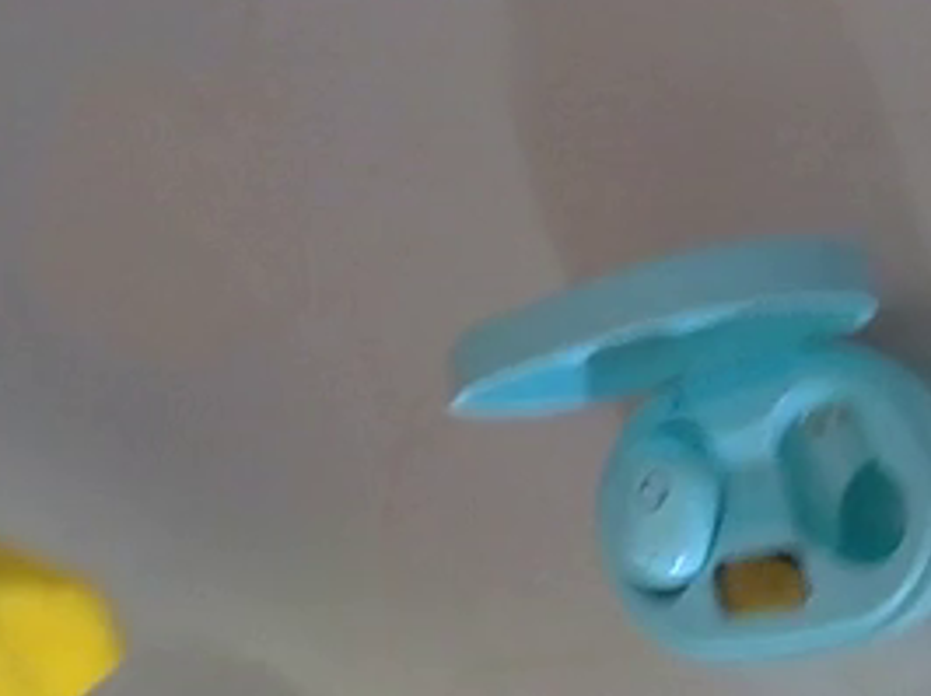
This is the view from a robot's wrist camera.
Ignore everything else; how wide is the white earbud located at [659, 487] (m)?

roughly 0.017 m

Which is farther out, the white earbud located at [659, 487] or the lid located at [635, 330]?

the white earbud

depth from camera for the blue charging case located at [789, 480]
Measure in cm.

roughly 18.5 cm

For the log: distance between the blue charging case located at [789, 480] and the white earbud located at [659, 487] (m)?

roughly 0.018 m

